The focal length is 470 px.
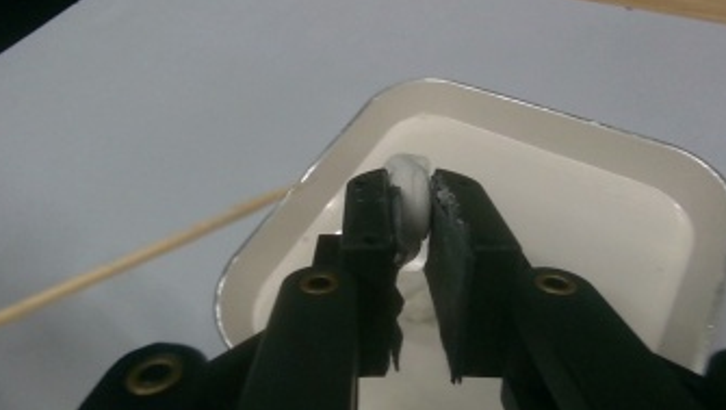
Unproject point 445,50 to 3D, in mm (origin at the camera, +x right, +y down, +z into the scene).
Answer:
(47, -87, 263)

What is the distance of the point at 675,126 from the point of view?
0.669ft

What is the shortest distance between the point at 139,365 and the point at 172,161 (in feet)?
0.689

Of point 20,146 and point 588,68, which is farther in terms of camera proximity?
point 20,146

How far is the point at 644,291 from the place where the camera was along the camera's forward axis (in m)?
0.164

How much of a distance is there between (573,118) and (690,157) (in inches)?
1.72

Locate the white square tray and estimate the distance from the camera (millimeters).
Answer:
(709,196), 167 millimeters

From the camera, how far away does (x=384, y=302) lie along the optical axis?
0.079m

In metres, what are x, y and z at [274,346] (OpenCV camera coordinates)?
(-0.011, 0.018, 0.061)

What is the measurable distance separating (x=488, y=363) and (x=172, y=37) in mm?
328

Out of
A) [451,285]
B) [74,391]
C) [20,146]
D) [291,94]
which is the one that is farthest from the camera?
[20,146]

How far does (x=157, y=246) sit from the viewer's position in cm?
22.1

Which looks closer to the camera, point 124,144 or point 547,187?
point 547,187

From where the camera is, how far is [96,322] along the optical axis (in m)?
0.204

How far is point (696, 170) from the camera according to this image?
170 mm

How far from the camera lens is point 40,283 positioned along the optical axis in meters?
0.222

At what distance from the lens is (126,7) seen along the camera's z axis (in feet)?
1.208

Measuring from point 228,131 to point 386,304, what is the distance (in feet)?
0.669
